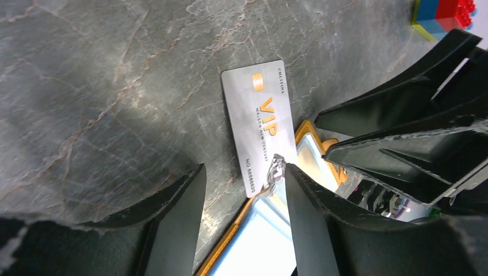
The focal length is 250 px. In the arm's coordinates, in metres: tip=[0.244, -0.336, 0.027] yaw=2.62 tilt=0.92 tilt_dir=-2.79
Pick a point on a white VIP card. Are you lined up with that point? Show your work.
White VIP card: at (255, 83)
Going straight down, the gripper lands at: (225, 161)
Gap right in the picture ≈ 0.022 m
Gap up in the picture ≈ 0.050 m
Picture right, in the arm's axes = (cos(yaw), sin(yaw)) = (cos(2.62), sin(2.62)) = (-0.867, 0.498)
Picture up, in the arm's axes = (-sin(yaw), cos(yaw)) = (-0.498, -0.867)
Move = gap right · picture right + gap up · picture up = 0.022 · (-0.867, 0.498) + 0.050 · (-0.498, -0.867) = (-0.044, -0.032) m
Target = tip + move = (0.244, -0.336) + (-0.044, -0.032) = (0.200, -0.368) m
Length of the move = √((-0.044)² + (-0.032)²) = 0.054 m
Lined up (within 0.02 m)? 0.054 ≥ 0.02, so no
